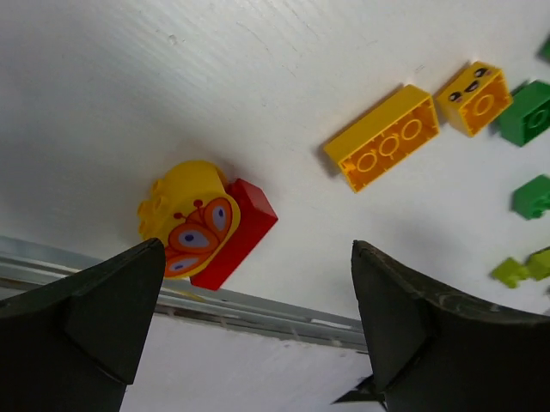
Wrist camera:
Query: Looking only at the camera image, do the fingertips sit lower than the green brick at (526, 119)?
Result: yes
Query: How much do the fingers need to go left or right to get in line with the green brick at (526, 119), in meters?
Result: right 0.185 meters
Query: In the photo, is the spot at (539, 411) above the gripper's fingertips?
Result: no
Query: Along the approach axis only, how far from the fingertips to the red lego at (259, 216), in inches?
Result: approx. 1.3 inches
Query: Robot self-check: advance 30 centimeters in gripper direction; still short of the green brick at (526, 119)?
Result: no
